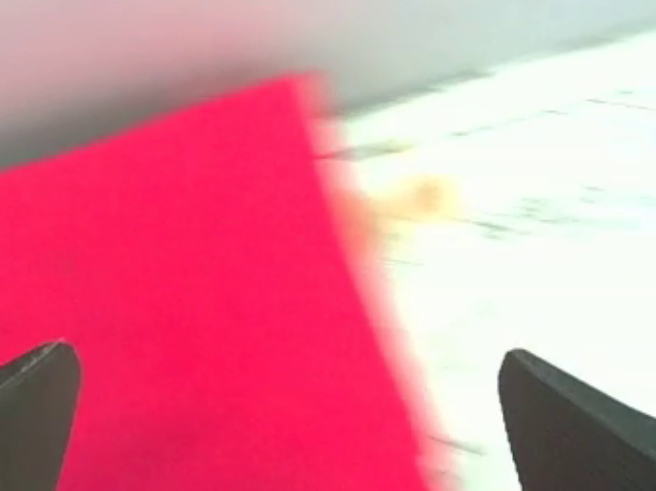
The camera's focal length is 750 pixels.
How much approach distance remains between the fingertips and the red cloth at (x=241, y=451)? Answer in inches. roughly 2.8 in
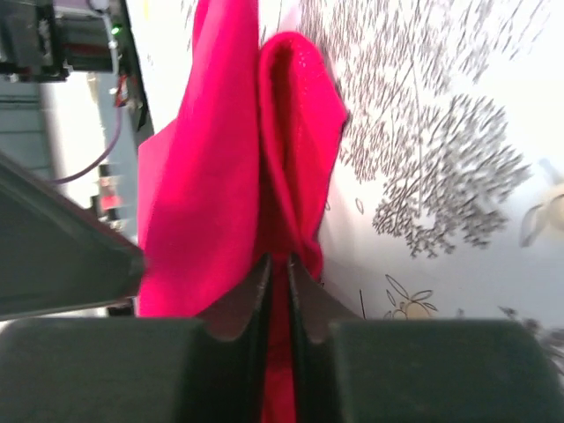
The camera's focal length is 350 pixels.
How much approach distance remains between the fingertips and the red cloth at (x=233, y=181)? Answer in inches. roughly 0.3 in
